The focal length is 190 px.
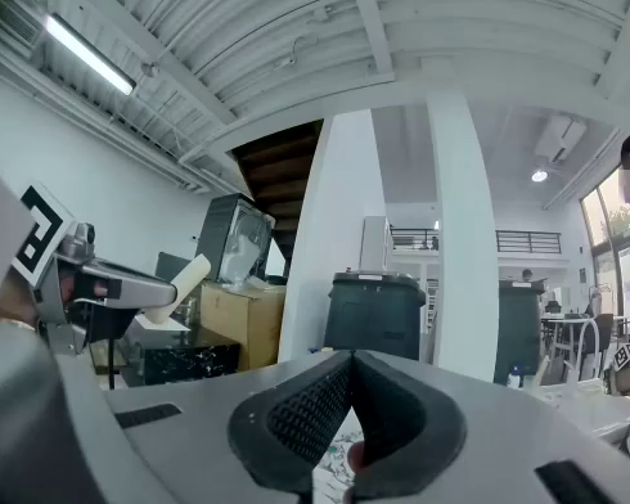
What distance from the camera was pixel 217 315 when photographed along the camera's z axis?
3.800ft

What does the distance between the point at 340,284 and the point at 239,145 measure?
2076mm

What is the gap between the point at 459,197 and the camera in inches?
25.52

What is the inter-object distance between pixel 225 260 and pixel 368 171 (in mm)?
2093

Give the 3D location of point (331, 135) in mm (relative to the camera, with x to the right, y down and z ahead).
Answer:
(104, -955, 1466)

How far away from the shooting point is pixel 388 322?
37.61 inches

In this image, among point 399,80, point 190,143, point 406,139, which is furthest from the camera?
point 406,139

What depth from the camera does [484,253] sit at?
55.5cm

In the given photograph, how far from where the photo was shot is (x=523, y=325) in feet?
1.880

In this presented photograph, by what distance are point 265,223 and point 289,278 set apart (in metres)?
1.135

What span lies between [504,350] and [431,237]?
5.451m

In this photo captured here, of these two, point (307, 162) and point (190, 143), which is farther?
point (190, 143)

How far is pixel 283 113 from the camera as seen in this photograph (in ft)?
5.290

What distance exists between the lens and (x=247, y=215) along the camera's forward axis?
196.0 centimetres

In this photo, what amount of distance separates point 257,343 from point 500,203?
6403 mm

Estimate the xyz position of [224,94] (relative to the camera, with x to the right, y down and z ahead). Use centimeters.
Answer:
(-103.4, -166.6, 173.0)

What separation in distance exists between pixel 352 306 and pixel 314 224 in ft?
1.950

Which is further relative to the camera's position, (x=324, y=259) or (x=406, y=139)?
(x=406, y=139)

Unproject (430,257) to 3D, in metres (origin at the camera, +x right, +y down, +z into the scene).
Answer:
(3.238, 0.151, 4.873)

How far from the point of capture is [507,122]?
215.7 cm

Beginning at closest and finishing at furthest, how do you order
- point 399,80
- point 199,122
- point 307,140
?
point 399,80 < point 307,140 < point 199,122

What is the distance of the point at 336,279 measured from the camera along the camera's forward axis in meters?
1.138

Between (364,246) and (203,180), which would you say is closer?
(364,246)
